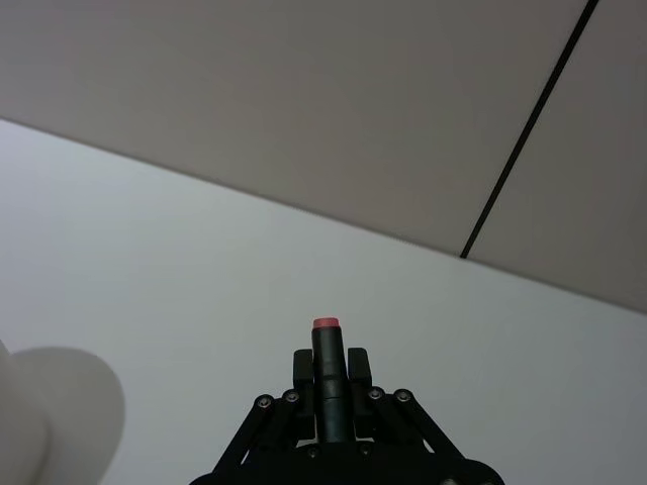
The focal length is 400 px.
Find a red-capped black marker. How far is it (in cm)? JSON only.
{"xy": [334, 408], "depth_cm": 14.0}
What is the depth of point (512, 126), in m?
0.295
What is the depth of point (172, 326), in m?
0.285
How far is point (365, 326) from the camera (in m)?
0.307
